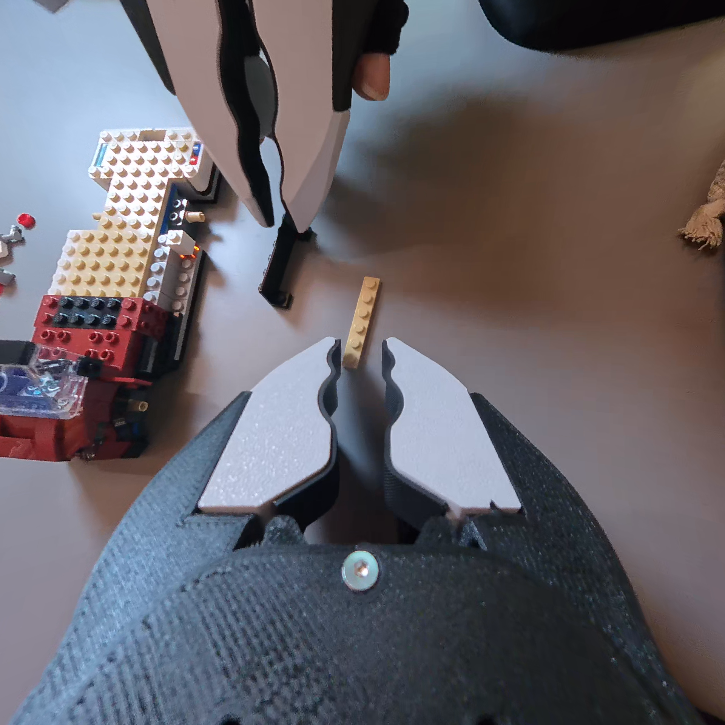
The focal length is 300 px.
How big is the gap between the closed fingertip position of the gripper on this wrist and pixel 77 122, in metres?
0.25

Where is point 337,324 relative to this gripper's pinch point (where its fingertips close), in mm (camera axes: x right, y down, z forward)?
(-13, -11, 11)

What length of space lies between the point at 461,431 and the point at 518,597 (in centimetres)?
3.9

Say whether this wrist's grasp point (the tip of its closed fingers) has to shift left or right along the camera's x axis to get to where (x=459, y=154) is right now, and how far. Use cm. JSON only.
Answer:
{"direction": "right", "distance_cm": 5.6}

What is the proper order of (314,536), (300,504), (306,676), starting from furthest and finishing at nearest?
(314,536)
(300,504)
(306,676)

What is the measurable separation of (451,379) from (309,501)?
5.8cm

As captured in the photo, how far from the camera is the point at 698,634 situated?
11.2 cm

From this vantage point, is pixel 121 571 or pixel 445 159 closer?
pixel 121 571

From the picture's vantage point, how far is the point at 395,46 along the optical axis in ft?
0.39

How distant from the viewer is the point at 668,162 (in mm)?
159

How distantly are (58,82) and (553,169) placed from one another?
339 mm

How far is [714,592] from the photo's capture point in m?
0.12

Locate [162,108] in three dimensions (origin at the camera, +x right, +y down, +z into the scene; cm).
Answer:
(-13.3, -16.9, 20.2)

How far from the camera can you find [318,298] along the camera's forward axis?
160mm

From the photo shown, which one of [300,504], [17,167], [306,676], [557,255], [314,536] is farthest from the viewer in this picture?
[17,167]

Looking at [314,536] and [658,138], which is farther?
[658,138]

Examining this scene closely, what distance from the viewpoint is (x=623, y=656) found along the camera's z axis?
4.4 centimetres

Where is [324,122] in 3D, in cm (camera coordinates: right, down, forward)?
(-1.4, -8.8, 11.2)

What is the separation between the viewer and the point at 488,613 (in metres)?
0.04

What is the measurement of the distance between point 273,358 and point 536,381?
12.6cm

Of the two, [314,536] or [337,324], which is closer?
[314,536]

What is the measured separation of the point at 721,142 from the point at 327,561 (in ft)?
0.87

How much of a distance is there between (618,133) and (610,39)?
6.6cm

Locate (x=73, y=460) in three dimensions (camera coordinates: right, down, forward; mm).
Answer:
(-143, 49, 150)

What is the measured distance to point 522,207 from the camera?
0.16 meters

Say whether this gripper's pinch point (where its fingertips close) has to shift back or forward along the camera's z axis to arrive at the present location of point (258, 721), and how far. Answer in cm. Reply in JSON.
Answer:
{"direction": "back", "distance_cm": 10.8}

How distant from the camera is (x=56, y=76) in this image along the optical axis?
219 mm
